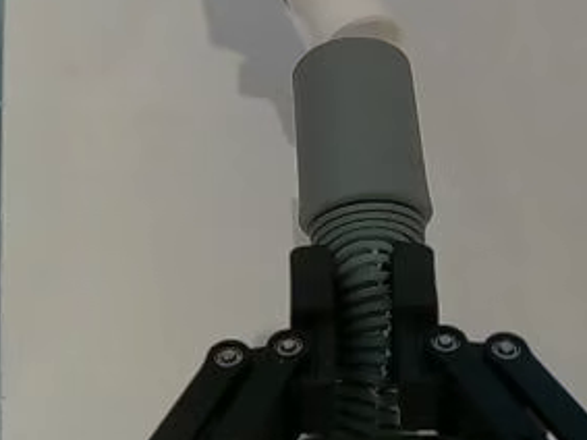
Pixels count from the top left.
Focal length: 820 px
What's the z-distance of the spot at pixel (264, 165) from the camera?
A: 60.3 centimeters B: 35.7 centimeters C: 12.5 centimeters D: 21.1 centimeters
B: 35.7 centimeters
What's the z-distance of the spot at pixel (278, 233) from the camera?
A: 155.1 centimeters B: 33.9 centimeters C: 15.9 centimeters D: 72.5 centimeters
B: 33.9 centimeters
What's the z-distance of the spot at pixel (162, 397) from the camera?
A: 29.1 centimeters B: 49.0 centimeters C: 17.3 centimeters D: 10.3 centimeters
A: 29.1 centimeters
